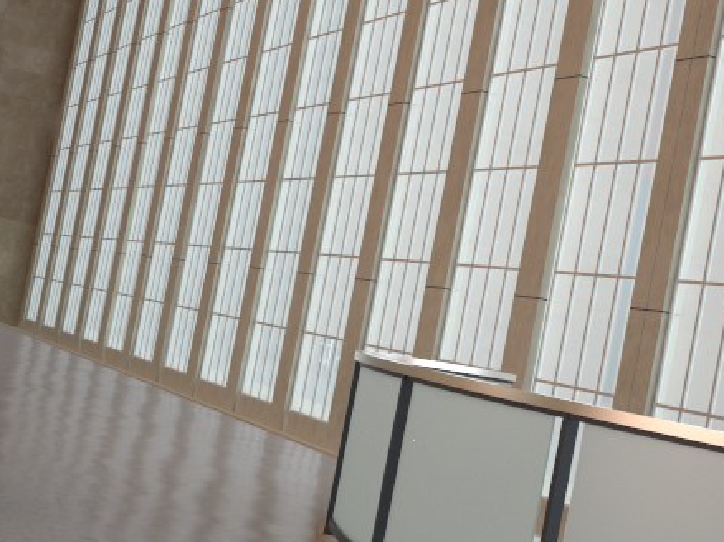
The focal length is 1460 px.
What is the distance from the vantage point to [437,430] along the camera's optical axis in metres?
10.9

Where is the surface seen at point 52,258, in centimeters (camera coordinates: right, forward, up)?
(-1129, 5580, 43)

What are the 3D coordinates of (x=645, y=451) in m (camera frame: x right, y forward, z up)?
(1.74, 8.84, -1.11)

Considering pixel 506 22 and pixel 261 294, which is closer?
pixel 506 22

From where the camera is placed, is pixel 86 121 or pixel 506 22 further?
pixel 86 121

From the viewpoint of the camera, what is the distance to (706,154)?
63.0ft

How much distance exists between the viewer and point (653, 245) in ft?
64.6

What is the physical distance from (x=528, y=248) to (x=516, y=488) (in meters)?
13.3

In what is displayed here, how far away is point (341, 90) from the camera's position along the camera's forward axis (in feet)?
104

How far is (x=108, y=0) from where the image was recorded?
5603cm

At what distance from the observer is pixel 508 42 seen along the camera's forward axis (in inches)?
993

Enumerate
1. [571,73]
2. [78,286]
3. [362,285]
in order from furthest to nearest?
[78,286], [362,285], [571,73]

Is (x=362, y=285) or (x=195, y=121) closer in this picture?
(x=362, y=285)

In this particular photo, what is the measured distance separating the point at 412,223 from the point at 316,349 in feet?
14.7

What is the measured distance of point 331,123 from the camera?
31.9 meters

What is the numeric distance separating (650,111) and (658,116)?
0.23m

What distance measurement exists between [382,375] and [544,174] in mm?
11028

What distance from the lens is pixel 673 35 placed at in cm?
2048

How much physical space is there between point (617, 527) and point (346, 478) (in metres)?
4.60

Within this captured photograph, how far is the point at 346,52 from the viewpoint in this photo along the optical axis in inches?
1256

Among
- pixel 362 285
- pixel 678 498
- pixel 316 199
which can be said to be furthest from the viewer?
pixel 316 199

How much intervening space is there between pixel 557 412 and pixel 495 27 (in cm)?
1686

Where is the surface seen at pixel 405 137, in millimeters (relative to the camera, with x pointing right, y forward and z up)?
(862, 28480, 2570)
